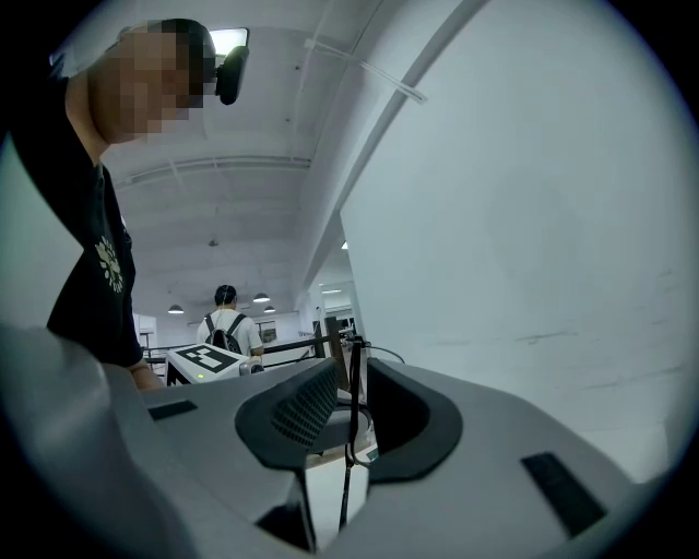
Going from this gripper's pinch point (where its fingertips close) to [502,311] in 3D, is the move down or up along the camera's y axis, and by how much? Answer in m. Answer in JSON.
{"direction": "down", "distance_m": 0.043}

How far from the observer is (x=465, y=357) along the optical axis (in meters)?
0.463

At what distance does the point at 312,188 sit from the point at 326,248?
0.859 metres

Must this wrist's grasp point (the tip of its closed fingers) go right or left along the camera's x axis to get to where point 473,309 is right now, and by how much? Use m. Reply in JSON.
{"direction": "right", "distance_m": 0.389}

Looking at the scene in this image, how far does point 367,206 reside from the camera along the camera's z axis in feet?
3.146

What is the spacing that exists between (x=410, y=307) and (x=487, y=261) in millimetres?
388

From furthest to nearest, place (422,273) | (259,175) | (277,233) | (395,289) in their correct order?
(277,233) → (259,175) → (395,289) → (422,273)

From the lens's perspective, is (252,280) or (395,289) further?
(252,280)

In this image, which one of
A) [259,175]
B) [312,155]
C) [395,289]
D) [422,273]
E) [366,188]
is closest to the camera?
[422,273]

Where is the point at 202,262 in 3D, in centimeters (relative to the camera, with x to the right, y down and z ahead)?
(-435.1, -42.9, 384.6)

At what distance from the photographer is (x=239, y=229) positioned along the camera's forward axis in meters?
3.346

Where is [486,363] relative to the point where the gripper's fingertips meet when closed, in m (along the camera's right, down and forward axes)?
(0.426, 0.214, 0.286)

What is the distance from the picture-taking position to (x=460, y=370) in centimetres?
47.9

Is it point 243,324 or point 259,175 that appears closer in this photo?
point 243,324

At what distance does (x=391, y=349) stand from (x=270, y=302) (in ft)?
18.394

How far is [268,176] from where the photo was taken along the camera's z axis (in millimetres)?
2267

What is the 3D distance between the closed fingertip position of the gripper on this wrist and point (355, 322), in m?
5.195

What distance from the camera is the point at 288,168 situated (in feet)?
6.630

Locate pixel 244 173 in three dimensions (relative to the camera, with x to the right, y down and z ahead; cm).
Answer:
(-165.6, -161.1, 202.9)

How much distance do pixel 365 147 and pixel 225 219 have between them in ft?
11.234

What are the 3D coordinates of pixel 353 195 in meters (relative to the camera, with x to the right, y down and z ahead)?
(0.014, -0.588, 1.120)

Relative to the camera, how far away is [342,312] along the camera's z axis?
5.243m

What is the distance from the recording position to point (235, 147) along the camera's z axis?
1463mm

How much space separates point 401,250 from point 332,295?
184.39 inches

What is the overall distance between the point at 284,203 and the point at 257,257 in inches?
94.00

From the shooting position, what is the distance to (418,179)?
1.915ft

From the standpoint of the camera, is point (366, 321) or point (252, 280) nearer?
point (366, 321)
